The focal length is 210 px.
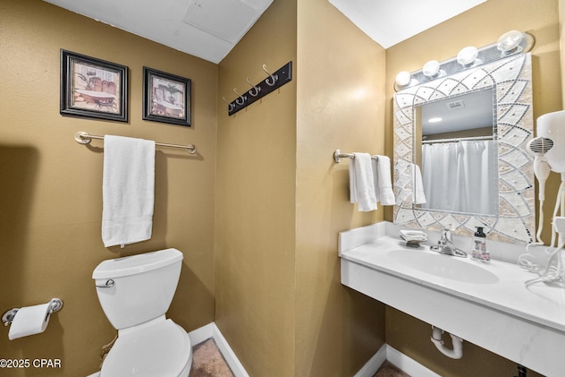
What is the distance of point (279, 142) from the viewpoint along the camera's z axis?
1.08 metres

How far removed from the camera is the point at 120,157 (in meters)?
1.27

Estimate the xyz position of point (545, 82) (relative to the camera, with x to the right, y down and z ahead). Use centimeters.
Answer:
(123, -49, 96)

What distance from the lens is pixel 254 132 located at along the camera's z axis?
50.3 inches

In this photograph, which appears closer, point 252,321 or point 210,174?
point 252,321

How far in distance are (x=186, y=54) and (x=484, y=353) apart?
2.69 meters

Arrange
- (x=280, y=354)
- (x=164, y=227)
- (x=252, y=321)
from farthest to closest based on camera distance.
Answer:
(x=164, y=227), (x=252, y=321), (x=280, y=354)

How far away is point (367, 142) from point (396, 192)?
0.41m

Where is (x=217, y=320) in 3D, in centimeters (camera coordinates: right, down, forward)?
(-53, 108, 169)

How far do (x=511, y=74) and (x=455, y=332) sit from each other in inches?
48.9

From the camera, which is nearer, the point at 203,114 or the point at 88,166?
the point at 88,166

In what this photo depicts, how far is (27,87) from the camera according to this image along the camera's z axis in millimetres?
1117

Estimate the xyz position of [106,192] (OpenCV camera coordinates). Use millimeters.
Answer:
(-1048, 28, 1236)

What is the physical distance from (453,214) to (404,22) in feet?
3.94

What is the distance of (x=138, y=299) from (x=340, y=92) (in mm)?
1665

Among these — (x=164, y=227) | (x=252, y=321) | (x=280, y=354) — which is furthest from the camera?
(x=164, y=227)

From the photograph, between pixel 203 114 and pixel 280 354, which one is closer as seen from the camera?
pixel 280 354

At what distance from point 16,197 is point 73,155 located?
32cm

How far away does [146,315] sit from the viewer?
1.23m

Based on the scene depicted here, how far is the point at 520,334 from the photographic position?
672 mm

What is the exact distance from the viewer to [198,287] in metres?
1.67

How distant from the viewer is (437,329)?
108 centimetres

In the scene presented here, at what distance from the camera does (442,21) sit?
1259 mm
